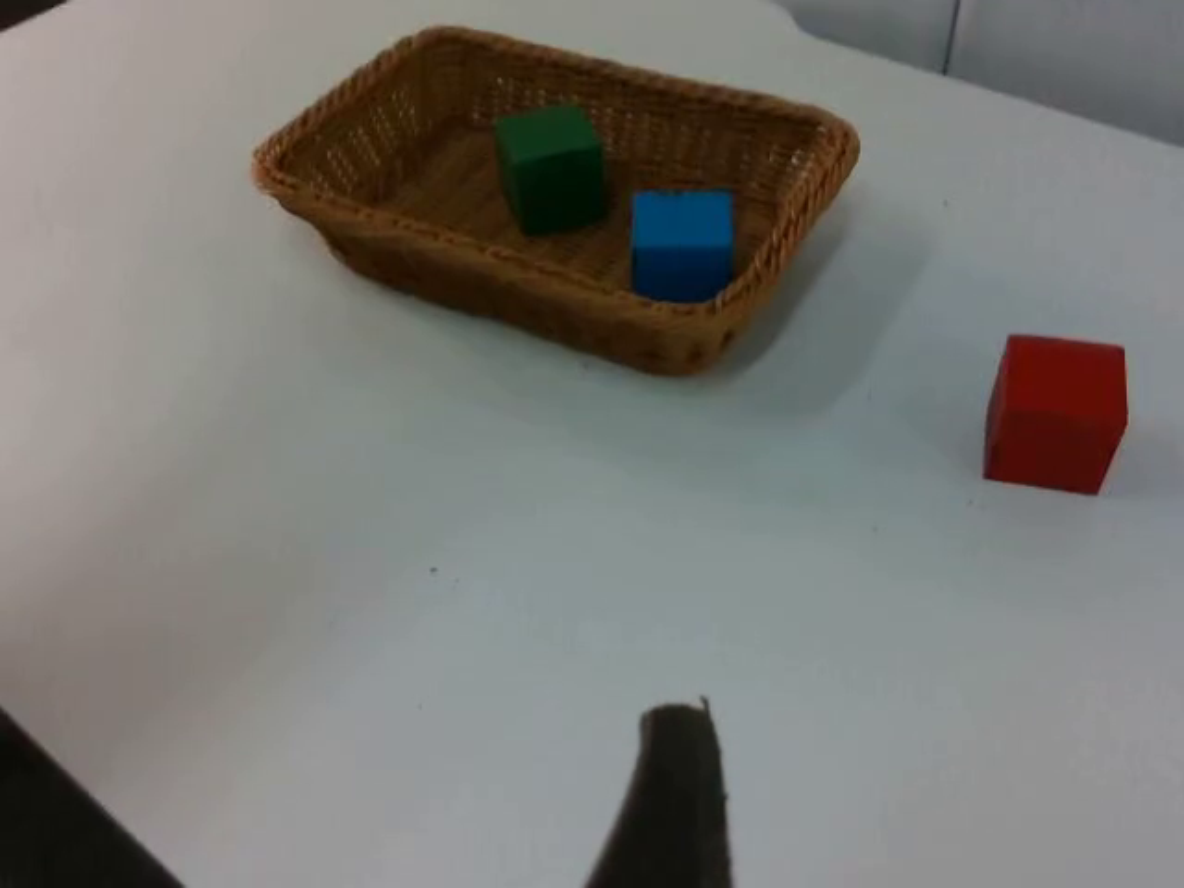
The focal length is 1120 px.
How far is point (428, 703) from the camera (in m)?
0.45
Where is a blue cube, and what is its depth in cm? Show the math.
Location: (685, 239)
Endpoints: (631, 246), (733, 246)
Size in the image = 733 − 631 = 102 px
True size ≈ 4.9 cm
Depth = focal length × true size / size in the image = 1120 × 4.9 / 102 = 53.8 cm
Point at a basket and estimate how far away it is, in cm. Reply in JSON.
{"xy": [389, 165], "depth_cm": 68.2}
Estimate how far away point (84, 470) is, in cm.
55.2
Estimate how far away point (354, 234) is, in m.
0.57
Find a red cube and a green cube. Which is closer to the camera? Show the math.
Red cube: pixel (1059, 398), depth ≈ 48.1 cm
Green cube: pixel (548, 147), depth ≈ 61.1 cm
Depths: 48.1 < 61.1
Answer: red cube
